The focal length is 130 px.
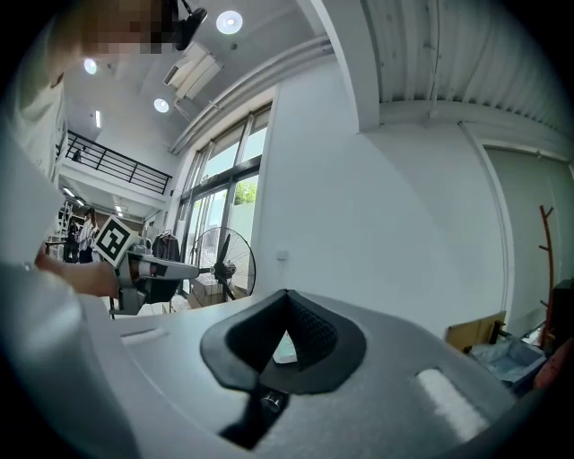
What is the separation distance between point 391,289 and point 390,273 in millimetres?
103

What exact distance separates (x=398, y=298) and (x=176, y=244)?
405.5 centimetres

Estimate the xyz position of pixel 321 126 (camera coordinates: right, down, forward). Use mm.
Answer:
(362, -1063, 1266)

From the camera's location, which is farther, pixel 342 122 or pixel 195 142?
pixel 195 142

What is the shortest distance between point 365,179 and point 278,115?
64.17 inches

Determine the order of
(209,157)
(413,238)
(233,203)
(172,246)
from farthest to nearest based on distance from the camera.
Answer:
(209,157), (172,246), (233,203), (413,238)

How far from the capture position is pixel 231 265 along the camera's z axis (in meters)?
1.139

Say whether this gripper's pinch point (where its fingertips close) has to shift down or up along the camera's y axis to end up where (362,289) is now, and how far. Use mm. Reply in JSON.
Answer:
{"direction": "down", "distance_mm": 386}

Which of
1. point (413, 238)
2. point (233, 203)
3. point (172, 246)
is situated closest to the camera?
point (413, 238)

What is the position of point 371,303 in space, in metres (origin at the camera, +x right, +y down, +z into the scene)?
(0.564, 0.530, 0.759)

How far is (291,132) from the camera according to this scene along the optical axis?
145.7cm

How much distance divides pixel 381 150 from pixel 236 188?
2144mm

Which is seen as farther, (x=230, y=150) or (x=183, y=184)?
(x=183, y=184)

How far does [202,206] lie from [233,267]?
222.3 centimetres

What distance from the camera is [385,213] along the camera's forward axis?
0.847 metres

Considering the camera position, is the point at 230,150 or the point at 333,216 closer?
the point at 333,216

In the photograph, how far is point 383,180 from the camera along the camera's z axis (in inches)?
35.09

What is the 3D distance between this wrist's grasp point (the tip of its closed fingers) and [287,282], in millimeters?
1079

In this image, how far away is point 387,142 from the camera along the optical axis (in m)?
0.911

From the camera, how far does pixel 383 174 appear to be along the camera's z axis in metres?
0.898

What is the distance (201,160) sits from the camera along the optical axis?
3552 mm

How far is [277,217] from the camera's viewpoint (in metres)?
1.288

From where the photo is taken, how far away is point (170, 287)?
0.185m

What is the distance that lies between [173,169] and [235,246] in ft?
16.835

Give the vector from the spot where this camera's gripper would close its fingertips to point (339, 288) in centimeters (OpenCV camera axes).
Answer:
(37.5, 40.1, 78.3)

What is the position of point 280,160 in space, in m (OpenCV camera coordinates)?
(-0.088, -0.731, 1.442)

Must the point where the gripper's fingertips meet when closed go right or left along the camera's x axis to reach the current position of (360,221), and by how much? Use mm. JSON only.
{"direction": "right", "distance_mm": 532}
